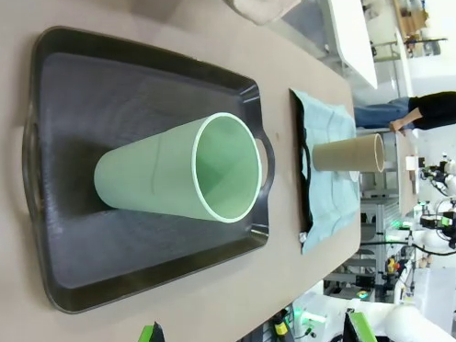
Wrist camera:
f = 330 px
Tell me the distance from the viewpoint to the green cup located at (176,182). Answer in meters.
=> ~0.240 m
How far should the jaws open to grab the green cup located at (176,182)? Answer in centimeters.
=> ~7.4 cm
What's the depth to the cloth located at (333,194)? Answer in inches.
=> ~34.6 in
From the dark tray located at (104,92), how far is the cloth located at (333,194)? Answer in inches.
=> ~26.9 in
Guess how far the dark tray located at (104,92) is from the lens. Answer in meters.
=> ~0.340 m
